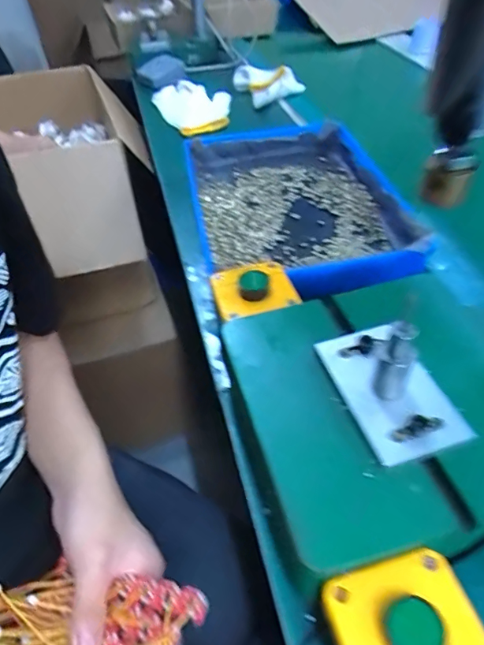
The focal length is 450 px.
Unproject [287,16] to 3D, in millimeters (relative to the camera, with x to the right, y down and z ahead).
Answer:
(117, -787, 1163)

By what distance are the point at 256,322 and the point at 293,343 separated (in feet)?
0.13

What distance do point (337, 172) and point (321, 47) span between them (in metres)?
0.72

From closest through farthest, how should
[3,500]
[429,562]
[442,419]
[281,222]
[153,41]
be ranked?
[429,562], [442,419], [3,500], [281,222], [153,41]

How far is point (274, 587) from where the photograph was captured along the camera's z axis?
29.5cm

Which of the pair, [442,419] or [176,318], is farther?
[176,318]

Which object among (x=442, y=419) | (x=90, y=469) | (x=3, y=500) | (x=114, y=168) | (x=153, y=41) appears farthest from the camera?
(x=153, y=41)

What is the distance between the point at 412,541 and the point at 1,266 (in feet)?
0.97

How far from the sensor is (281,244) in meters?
0.52

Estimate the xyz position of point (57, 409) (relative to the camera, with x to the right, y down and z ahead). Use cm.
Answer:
(-15.9, 7.5, 38.9)

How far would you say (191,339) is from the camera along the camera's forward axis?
3.368ft

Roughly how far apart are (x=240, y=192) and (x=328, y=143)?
0.16m

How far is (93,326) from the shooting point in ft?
3.02

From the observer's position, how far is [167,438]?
3.575ft

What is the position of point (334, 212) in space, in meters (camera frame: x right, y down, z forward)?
(0.114, -0.135, 0.555)

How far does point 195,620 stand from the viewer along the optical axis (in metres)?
0.30

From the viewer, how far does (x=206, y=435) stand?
3.469ft

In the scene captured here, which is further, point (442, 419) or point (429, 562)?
point (442, 419)

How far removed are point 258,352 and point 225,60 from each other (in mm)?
857

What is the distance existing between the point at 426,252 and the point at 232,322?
213 mm

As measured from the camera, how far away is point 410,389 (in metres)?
0.30

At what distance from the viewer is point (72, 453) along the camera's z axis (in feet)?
1.24
